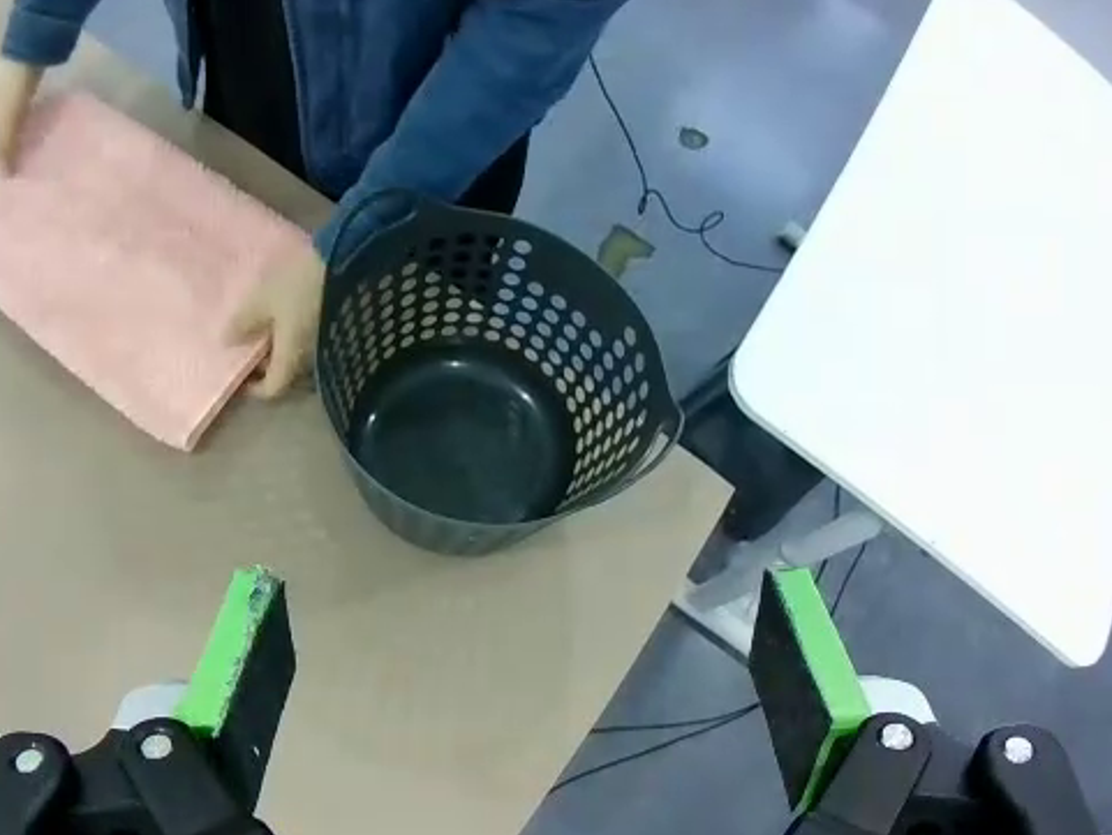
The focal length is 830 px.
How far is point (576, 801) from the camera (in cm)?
149.2
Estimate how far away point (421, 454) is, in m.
0.751
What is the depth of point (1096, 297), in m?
1.023
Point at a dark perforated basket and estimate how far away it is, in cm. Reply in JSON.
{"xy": [491, 371], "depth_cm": 78.2}
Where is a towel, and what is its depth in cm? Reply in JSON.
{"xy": [114, 248], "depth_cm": 75.6}
